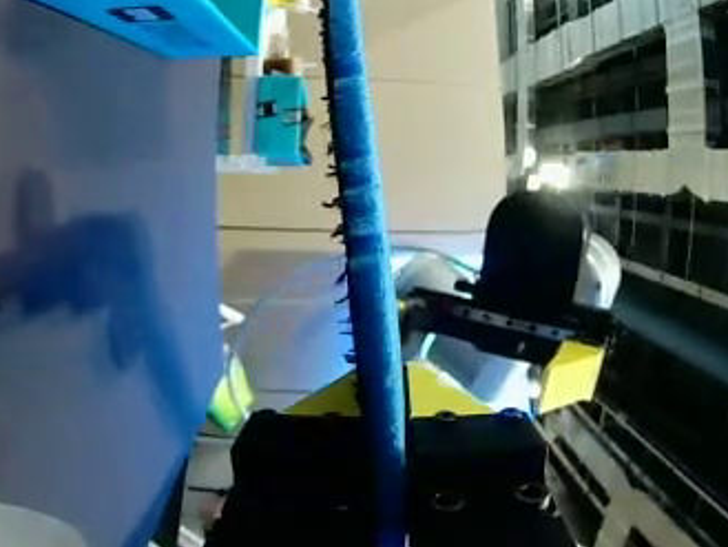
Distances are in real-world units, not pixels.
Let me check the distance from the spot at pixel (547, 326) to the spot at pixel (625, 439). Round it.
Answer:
6.2 m
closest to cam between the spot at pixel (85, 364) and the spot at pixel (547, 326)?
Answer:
The spot at pixel (547, 326)
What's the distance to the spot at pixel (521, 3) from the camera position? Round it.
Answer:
5.7 m
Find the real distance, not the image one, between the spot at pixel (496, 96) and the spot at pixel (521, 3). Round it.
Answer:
4.8 m
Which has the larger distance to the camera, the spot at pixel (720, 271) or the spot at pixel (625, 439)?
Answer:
The spot at pixel (625, 439)
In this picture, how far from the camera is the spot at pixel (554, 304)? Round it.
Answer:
0.3 m
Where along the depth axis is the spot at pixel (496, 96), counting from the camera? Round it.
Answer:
2.3 m
